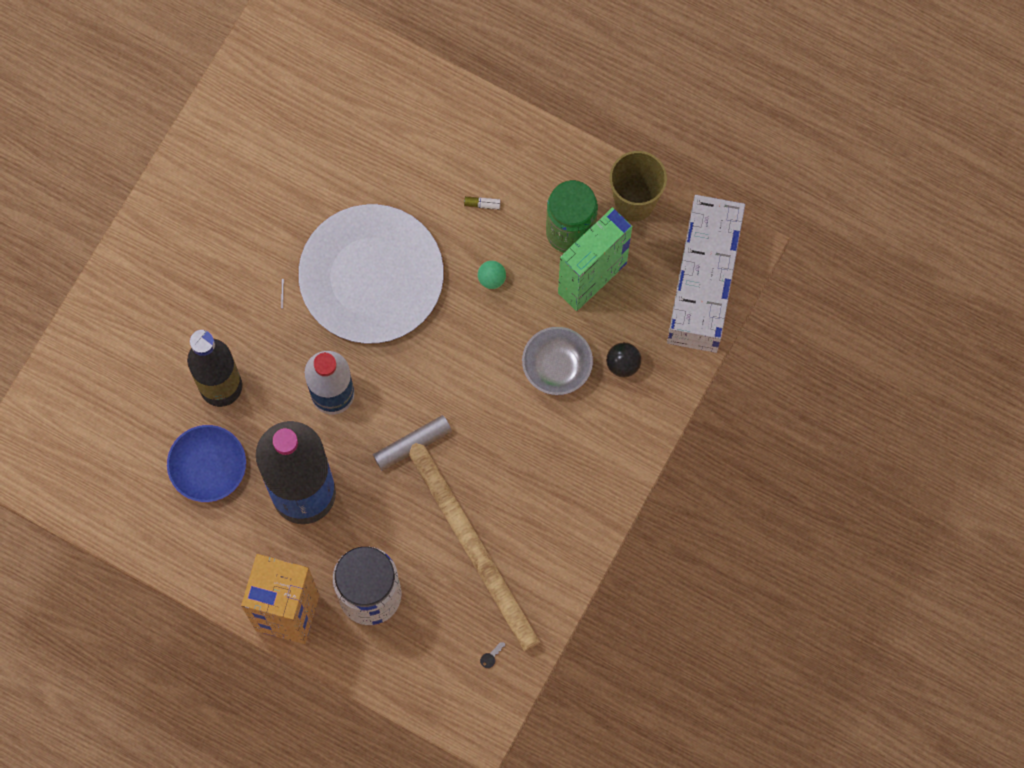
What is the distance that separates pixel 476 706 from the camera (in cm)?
350.4

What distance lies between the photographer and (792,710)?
164.66 inches

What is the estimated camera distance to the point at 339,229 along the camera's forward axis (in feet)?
12.00

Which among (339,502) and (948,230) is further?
(948,230)

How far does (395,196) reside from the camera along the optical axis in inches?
145.06

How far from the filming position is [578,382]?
3.60m

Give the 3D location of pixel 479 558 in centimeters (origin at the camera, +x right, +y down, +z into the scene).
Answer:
(-4.4, 23.5, 352.9)

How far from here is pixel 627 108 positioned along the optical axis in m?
4.44

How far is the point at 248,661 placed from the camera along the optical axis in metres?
4.20

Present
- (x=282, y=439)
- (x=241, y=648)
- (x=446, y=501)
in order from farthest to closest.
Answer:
(x=241, y=648) > (x=446, y=501) > (x=282, y=439)

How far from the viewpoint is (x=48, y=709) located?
4181 millimetres

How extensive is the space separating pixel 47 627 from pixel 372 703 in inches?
35.61

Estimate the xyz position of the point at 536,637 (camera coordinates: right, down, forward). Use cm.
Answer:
(3.3, 33.9, 350.8)

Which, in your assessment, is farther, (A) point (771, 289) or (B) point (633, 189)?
(A) point (771, 289)

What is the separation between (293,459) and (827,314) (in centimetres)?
133.1

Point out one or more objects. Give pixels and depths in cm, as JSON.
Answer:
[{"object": "bottle", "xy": [329, 382], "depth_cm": 348.0}, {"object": "hammer", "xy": [457, 520], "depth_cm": 354.2}]

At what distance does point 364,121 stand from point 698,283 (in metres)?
0.54

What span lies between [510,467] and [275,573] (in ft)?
1.33
